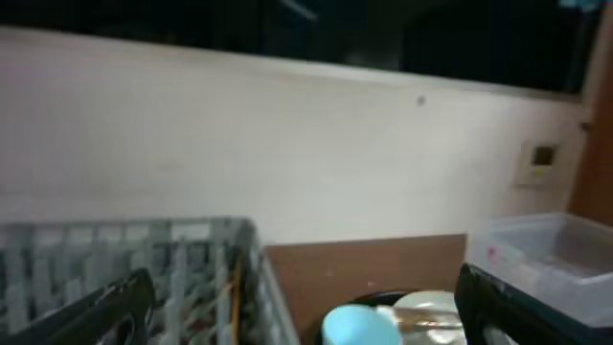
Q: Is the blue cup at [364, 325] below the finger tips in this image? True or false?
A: True.
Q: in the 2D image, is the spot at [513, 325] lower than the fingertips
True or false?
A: True.
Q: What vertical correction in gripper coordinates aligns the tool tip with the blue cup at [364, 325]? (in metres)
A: 0.228 meters down.
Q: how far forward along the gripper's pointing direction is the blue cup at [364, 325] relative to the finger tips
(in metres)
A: Roughly 0.163 meters.
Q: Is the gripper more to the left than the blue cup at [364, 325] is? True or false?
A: True
